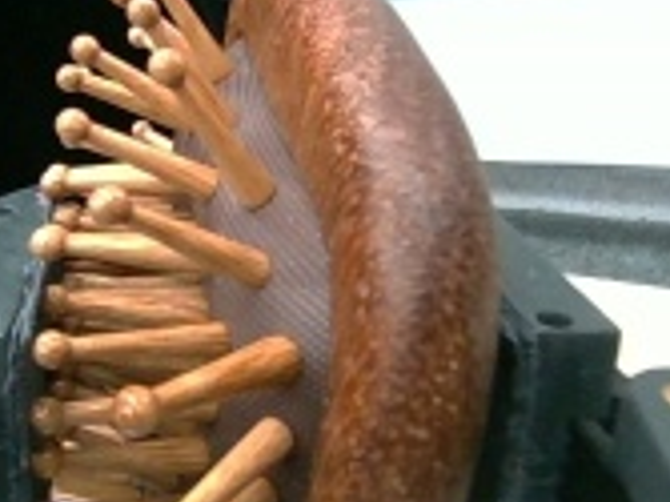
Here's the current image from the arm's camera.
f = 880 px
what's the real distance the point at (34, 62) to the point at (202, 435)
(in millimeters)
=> ~1400 mm
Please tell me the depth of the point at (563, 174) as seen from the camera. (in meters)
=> ~1.634 m
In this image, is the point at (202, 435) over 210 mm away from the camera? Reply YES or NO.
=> NO
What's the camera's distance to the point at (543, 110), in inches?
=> ~62.1 in
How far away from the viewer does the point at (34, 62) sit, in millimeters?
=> ~1363 mm
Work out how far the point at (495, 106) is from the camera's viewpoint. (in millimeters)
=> ~1623 mm
